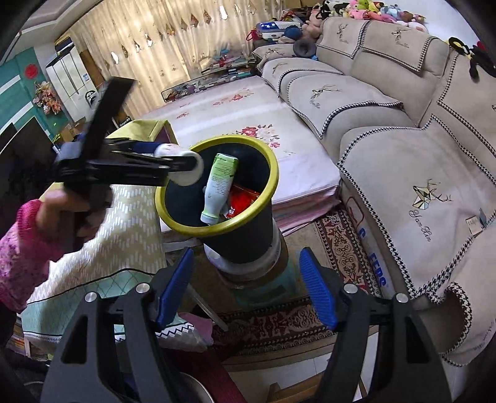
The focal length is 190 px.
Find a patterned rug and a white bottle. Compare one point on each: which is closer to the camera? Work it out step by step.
Patterned rug: pixel (285, 333), depth ≈ 68.0 cm
White bottle: pixel (224, 165), depth ≈ 38.8 cm
Depths: 38.8 < 68.0
Closer: white bottle
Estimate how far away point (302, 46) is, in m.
1.408
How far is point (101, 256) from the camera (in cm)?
22.5
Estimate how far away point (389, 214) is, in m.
0.482
